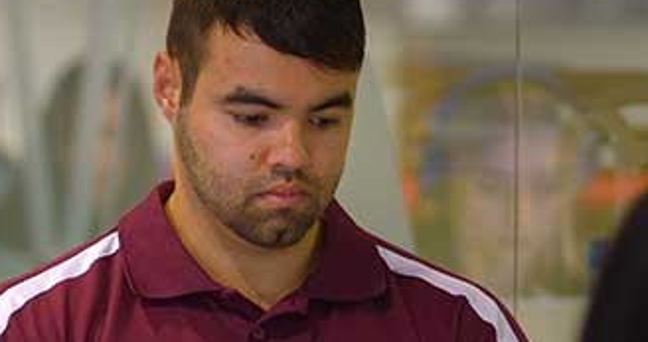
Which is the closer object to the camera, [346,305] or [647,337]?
[647,337]

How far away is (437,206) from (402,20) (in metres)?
1.35

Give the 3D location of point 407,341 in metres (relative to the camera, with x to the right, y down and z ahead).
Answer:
(0.08, 0.17, 4.64)

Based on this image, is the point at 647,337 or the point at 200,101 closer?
the point at 647,337

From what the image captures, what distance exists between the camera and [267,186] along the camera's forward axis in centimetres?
452

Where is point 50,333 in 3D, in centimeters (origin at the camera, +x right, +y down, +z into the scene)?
(-26, 15, 445)

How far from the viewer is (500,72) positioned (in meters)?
7.44

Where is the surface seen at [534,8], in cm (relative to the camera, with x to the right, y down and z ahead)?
(30, -23, 683)

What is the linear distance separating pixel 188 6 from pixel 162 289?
283mm

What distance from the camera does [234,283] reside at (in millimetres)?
4666

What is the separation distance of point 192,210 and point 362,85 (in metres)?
2.00

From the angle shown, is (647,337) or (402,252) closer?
(647,337)

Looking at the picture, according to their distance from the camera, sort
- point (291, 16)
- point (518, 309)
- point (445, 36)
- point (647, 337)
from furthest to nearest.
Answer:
point (445, 36) > point (518, 309) > point (291, 16) > point (647, 337)

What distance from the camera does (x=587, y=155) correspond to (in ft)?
21.6

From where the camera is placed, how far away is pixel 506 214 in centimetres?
668

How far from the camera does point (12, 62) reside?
1059 cm

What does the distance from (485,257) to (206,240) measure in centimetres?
210

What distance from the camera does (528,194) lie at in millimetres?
6607

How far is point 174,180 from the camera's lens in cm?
485

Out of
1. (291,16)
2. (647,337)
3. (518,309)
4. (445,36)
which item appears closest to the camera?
(647,337)

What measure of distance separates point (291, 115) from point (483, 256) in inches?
90.3

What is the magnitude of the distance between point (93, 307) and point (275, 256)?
232mm

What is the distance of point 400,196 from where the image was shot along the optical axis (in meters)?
6.65
